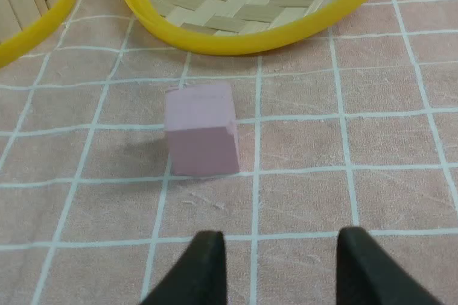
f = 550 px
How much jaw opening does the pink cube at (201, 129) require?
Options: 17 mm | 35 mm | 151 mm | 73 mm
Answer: 35 mm
